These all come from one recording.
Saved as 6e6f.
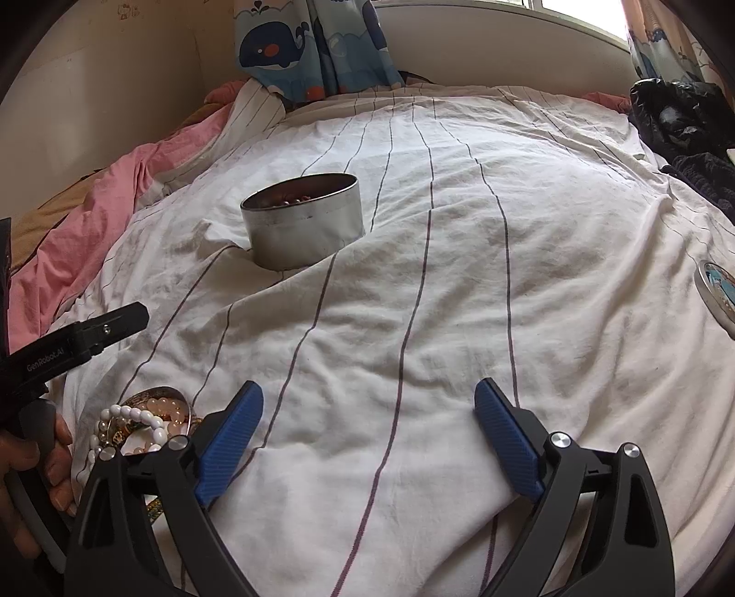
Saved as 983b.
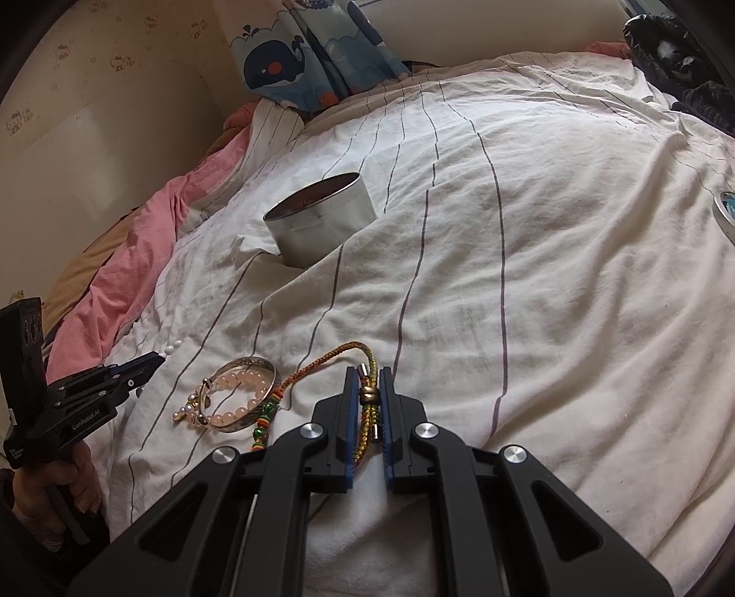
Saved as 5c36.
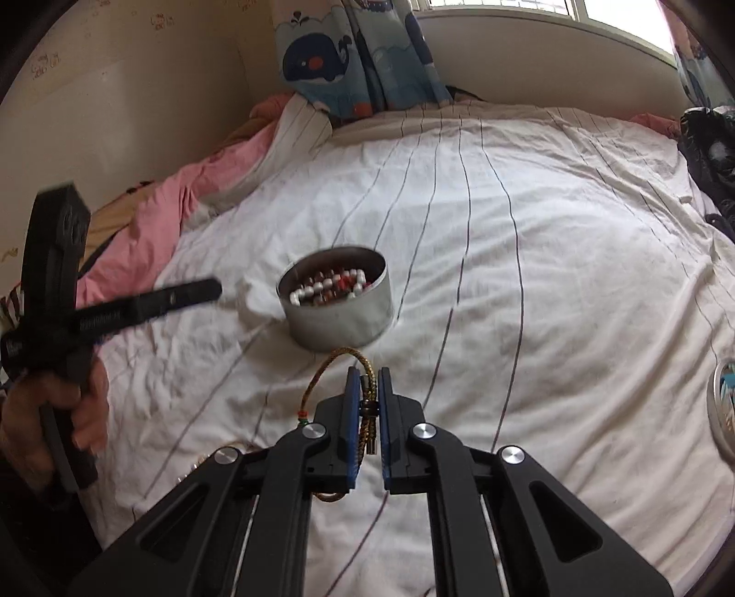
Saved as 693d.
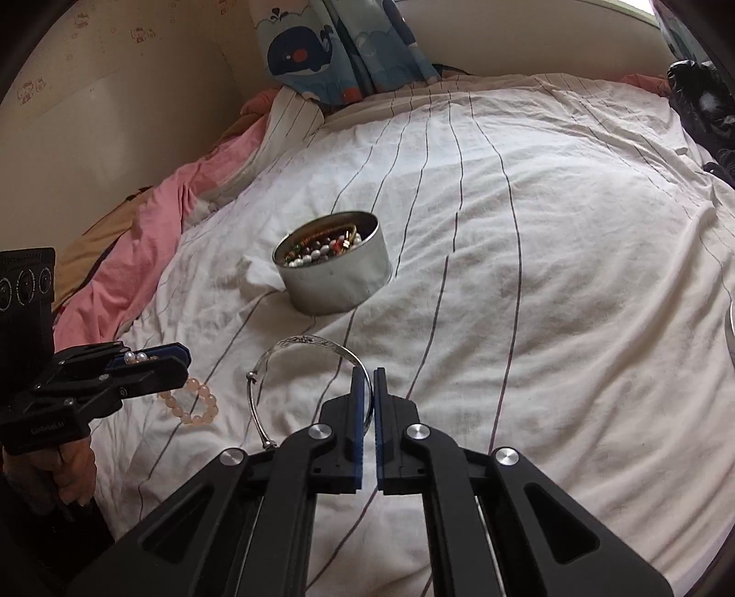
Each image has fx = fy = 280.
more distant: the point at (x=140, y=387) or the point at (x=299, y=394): The point at (x=299, y=394).
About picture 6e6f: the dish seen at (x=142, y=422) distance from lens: 0.107 m.
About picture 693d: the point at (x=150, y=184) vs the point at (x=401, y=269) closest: The point at (x=401, y=269).
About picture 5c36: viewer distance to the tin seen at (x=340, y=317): 0.207 m.
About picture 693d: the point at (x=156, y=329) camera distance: 0.312 m.
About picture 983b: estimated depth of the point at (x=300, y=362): 0.158 m.
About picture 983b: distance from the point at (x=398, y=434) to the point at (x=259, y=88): 1.102 m.
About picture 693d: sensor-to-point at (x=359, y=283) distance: 0.218 m.
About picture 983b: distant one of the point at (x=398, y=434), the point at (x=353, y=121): The point at (x=353, y=121).
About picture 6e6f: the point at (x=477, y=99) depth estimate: 0.574 m.
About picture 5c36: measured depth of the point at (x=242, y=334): 0.248 m.
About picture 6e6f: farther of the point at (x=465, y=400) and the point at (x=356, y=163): The point at (x=356, y=163).
